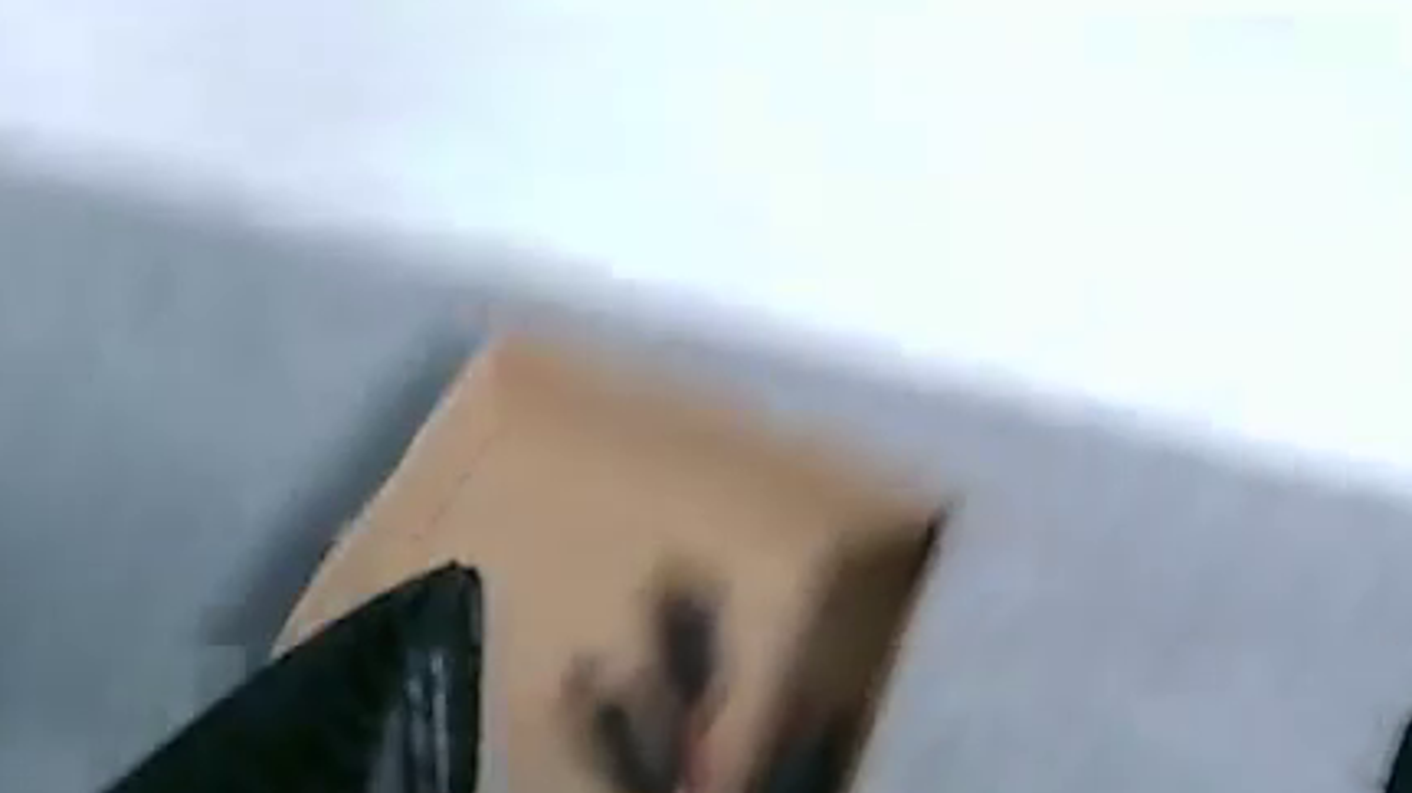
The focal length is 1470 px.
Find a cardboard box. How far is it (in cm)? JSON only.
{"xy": [578, 480], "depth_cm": 50.1}
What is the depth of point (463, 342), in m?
0.543
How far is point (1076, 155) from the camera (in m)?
0.487
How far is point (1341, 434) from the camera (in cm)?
54.2
